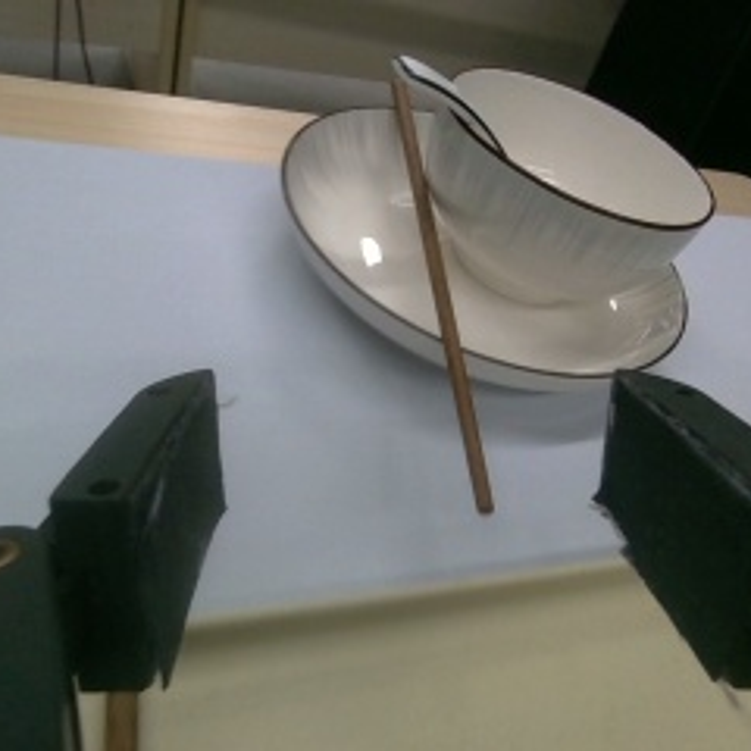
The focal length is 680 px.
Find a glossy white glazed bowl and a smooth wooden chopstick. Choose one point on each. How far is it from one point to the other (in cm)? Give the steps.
Glossy white glazed bowl: pixel (571, 217), depth: about 22.9 cm
Smooth wooden chopstick: pixel (452, 339), depth: about 21.5 cm
Gap in the image plane: about 6.0 cm
Depth gap = 22.9 - 21.5 = 1.4 cm
Straight-line distance = sqrt(gap in the image plane^2 + depth gap^2) = sqrt(6.0^2 + 1.4^2) = 6.2 cm
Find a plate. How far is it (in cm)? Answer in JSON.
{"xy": [539, 348], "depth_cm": 27.5}
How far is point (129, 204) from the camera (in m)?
0.28
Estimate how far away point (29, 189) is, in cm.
26.5
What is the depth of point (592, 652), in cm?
19.1
